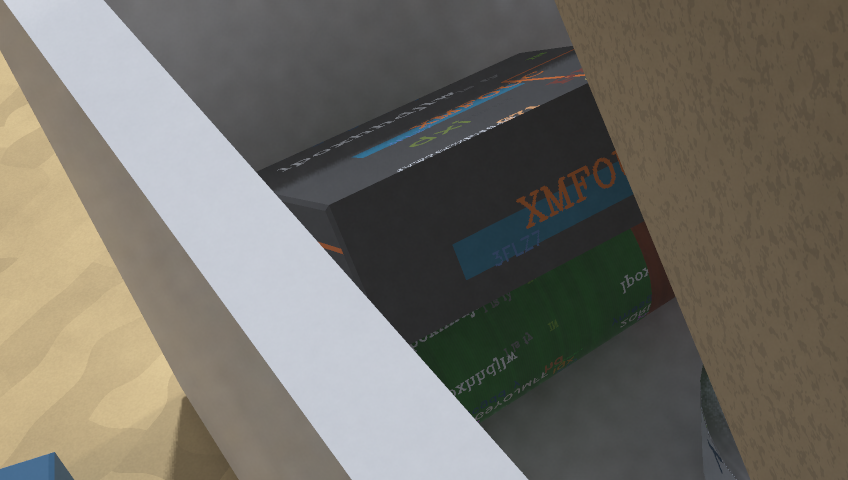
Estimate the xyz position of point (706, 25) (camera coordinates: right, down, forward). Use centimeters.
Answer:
(3.0, -2.3, 12.3)

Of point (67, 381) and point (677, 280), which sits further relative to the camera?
point (67, 381)

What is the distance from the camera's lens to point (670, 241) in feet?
0.505

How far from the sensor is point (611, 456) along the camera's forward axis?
0.289m

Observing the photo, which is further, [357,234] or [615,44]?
[357,234]

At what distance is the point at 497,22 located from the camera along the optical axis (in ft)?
1.026

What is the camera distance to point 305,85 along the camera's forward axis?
29.0cm

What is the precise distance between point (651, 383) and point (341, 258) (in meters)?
0.133

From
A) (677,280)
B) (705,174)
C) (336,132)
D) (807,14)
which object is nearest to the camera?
(807,14)

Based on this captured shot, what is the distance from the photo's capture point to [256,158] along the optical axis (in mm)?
294

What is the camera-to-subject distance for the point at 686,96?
0.134m

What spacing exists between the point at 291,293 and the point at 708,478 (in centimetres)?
18.2

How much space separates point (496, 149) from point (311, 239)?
0.092 m

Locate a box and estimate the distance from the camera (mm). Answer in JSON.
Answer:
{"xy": [464, 190], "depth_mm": 202}

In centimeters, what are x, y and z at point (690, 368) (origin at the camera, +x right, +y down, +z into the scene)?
(7.1, 3.4, 30.3)

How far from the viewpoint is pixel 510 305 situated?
27.4 cm

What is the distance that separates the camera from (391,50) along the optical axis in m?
0.298

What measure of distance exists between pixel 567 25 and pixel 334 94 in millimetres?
130
